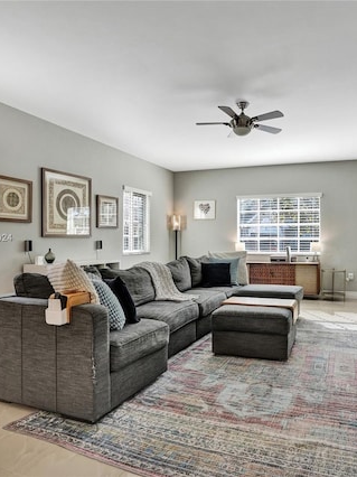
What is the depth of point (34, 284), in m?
2.55
